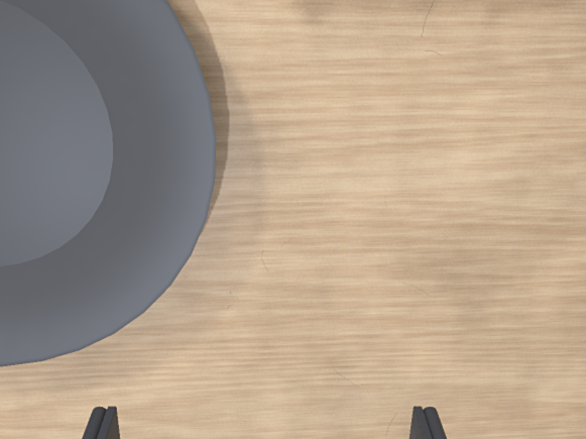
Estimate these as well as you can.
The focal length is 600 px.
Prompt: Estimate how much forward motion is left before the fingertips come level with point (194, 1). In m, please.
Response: 0.192 metres

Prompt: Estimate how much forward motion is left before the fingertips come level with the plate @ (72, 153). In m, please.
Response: 0.182 metres

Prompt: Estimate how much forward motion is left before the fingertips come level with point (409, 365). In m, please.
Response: 0.192 metres

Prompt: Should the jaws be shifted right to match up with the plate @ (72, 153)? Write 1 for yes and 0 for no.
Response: 0

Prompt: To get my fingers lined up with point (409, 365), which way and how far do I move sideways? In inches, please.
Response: right by 3.3 inches

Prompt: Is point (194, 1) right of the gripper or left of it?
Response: left

